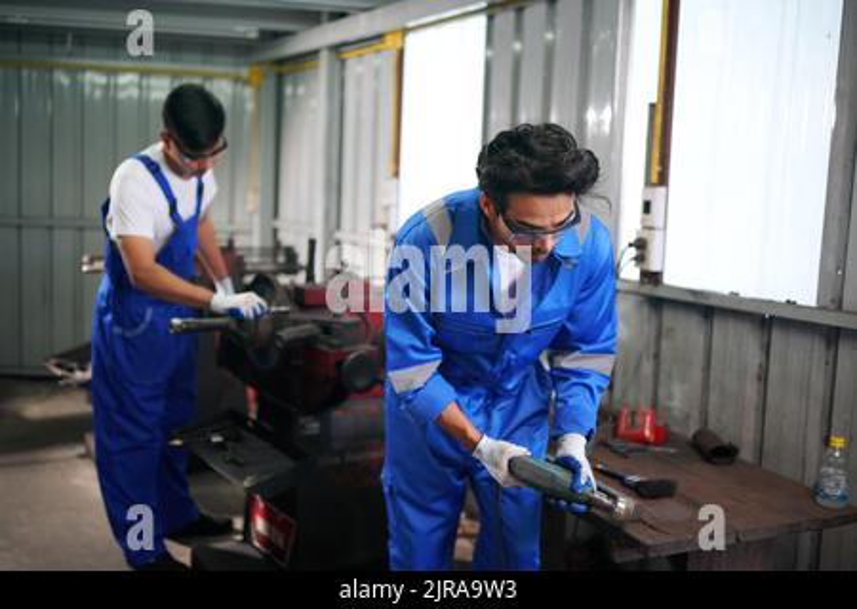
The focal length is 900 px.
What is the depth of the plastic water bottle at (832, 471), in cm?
216.6
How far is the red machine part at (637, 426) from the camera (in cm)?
257.0
